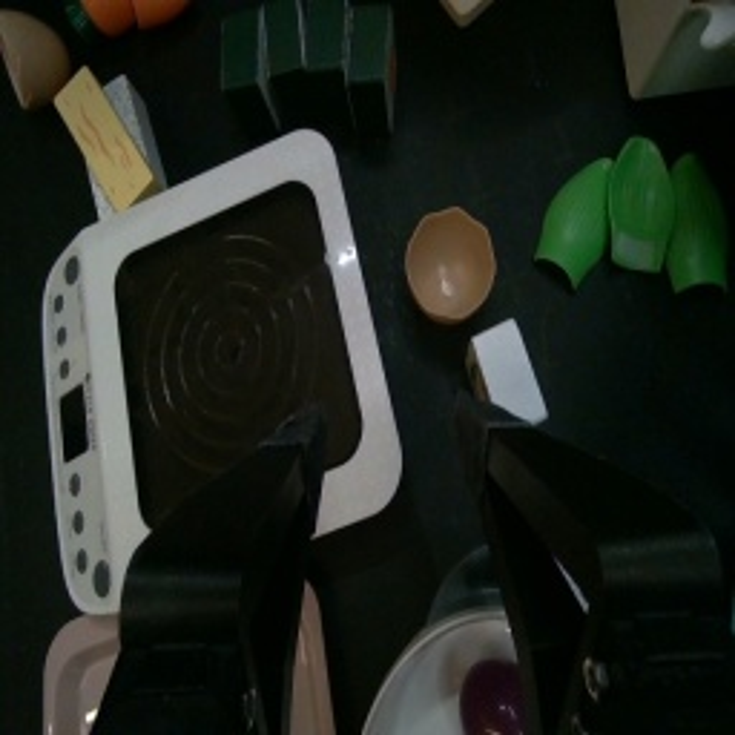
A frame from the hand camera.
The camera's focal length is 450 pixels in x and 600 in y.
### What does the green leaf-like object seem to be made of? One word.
Plastic

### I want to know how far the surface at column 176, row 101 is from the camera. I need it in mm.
298 mm

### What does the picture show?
A dark gripper reaches over a black surface with a toy-like white cooktop, a brown eggshell-shaped cup, green leaf-like pieces, small blocks and dishes.

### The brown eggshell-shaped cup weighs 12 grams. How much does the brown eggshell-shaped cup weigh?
The brown eggshell-shaped cup weighs 12 grams.

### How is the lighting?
Dim, with dark shadows

